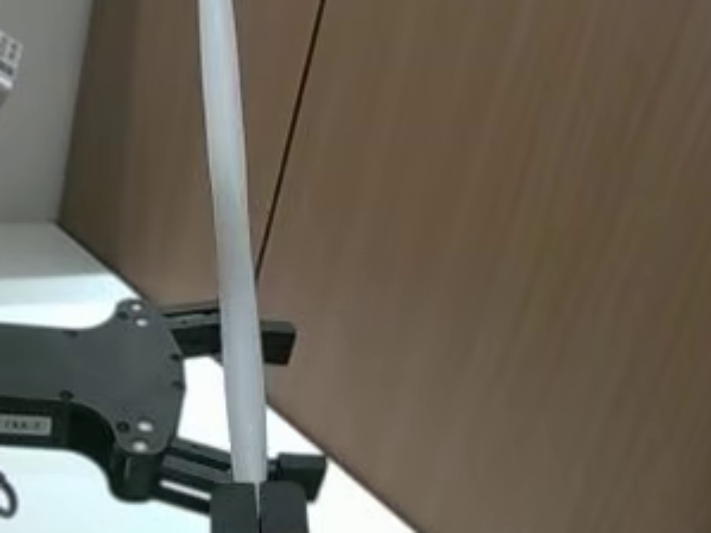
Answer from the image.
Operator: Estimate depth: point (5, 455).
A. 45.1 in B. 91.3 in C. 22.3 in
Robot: C
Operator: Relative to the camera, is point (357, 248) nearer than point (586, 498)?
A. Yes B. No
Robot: B
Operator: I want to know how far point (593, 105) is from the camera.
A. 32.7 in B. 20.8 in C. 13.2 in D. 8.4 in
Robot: B
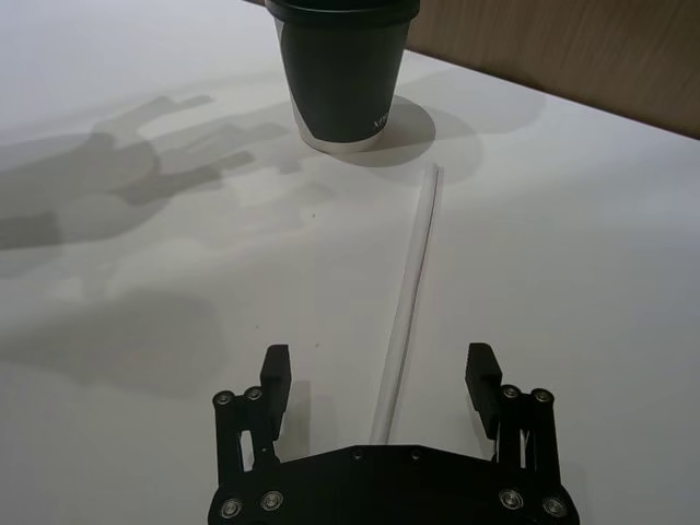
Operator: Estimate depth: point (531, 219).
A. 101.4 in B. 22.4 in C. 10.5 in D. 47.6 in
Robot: C
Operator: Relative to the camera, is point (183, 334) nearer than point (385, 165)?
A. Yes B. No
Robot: A
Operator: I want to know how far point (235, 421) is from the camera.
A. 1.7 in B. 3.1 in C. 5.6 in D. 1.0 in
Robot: C
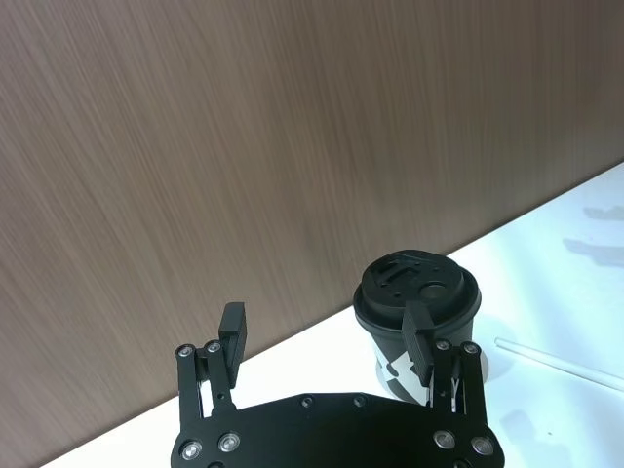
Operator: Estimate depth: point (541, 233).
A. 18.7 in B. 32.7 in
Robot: A
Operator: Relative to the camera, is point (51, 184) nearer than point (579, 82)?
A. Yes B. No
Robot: A
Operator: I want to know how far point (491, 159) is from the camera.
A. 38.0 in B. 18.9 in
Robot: B
